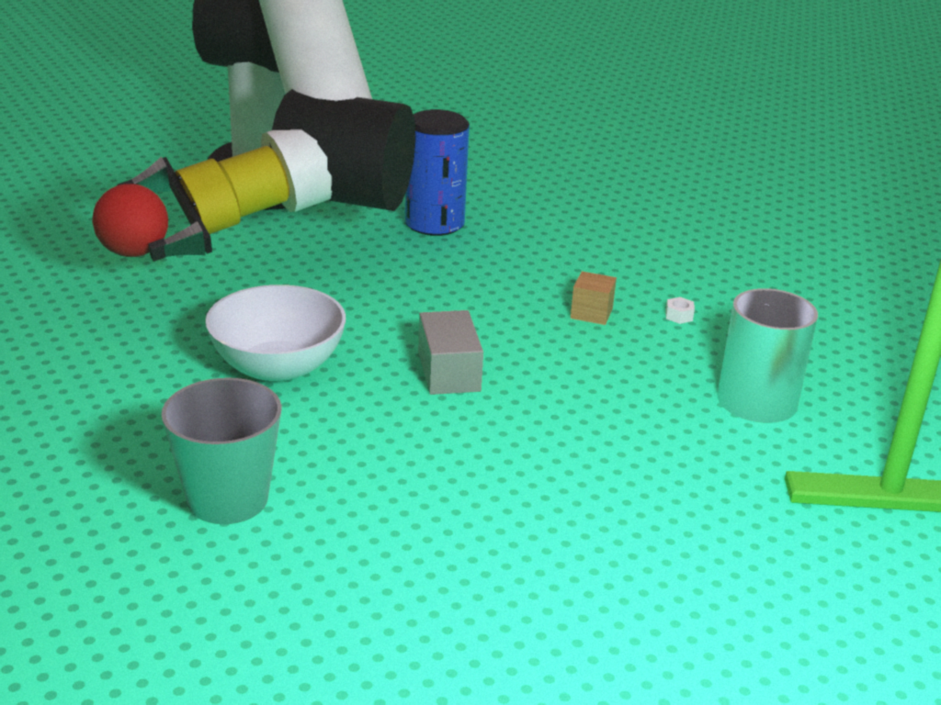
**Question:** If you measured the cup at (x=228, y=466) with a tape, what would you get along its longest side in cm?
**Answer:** 10.9 cm

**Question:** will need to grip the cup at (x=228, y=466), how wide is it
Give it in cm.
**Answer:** 7.3 cm

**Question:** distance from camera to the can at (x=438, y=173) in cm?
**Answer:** 132.2 cm

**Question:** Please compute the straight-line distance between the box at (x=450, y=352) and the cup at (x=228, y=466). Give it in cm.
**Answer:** 25.2 cm

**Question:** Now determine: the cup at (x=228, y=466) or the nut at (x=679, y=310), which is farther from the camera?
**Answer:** the nut

